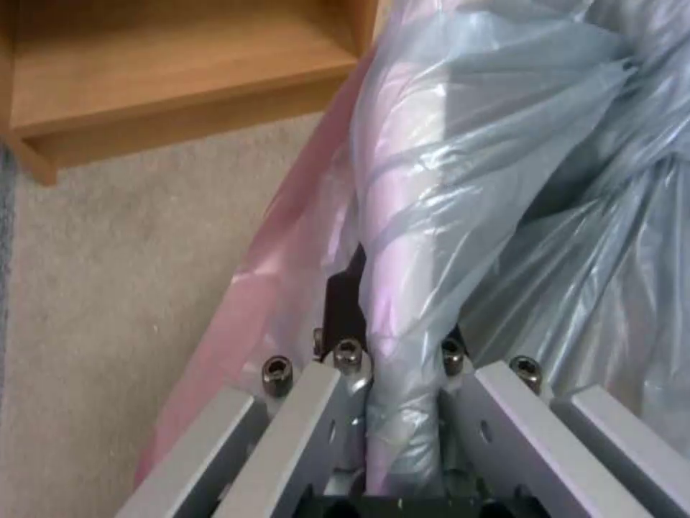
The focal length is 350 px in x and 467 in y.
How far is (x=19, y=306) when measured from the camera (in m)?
0.355

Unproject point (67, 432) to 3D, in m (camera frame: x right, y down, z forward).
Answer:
(-0.256, 0.122, 0.325)

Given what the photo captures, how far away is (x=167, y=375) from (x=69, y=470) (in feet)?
0.319

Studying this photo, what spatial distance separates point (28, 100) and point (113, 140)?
7.5 centimetres

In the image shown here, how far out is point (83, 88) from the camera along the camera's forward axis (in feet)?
1.207

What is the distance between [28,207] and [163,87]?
18.1 cm

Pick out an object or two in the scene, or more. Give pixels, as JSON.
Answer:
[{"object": "bag", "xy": [431, 216]}]

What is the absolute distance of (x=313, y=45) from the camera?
428 mm

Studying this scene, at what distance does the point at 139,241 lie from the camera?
1.281 ft

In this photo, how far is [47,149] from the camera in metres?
0.379

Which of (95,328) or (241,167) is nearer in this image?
(95,328)

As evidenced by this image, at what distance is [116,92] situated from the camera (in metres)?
0.371

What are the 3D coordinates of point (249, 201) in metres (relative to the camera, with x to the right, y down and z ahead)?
(-0.111, -0.050, 0.422)

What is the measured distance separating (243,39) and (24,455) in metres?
0.382

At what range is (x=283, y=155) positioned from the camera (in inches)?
17.60

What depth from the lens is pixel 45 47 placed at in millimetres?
381

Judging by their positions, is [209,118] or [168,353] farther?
[209,118]
